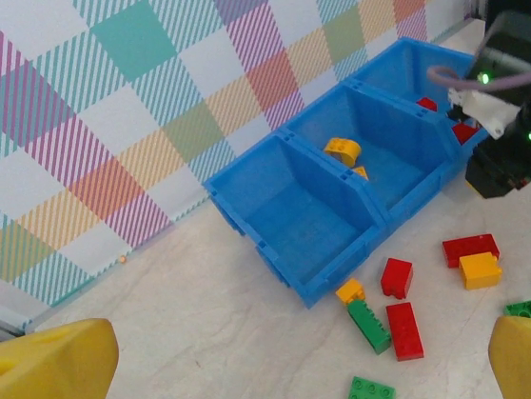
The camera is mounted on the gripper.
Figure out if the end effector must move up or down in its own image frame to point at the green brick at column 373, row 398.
down
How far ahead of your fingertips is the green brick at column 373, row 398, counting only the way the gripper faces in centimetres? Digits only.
20.5
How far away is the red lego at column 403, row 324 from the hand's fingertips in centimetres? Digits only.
40.0
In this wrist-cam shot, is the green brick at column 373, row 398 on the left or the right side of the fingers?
right
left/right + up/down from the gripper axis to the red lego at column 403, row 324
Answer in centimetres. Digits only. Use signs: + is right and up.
(12.6, -26.5)
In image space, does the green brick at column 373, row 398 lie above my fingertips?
no
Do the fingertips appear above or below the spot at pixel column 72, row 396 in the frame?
above
